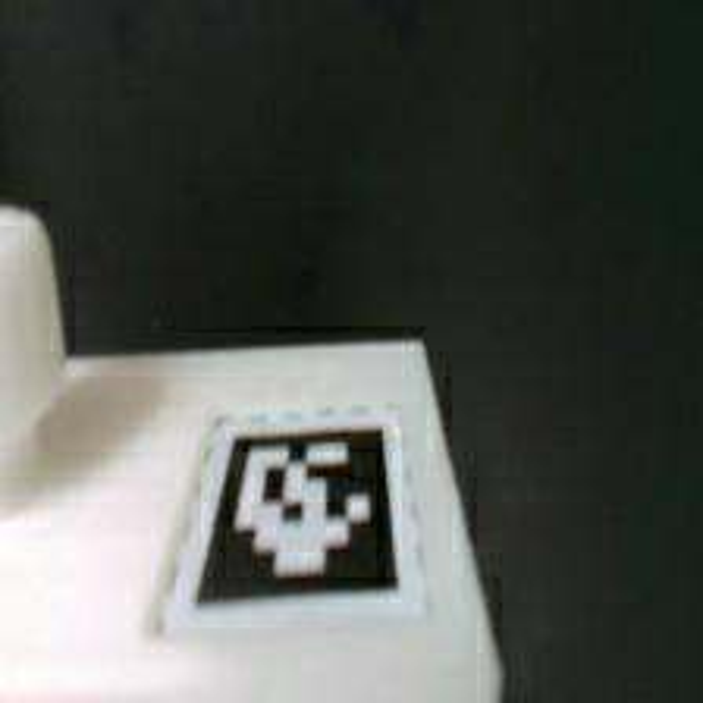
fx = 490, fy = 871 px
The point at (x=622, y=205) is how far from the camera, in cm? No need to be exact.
Around 13 centimeters.
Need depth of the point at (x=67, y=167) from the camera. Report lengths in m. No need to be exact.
Its depth is about 0.13 meters.
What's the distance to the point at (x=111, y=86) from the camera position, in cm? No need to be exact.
It's roughly 12 centimeters from the lens.
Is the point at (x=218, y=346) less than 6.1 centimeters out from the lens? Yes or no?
no
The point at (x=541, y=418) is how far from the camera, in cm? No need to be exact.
It's roughly 15 centimeters from the lens.
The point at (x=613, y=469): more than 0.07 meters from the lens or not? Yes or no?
yes
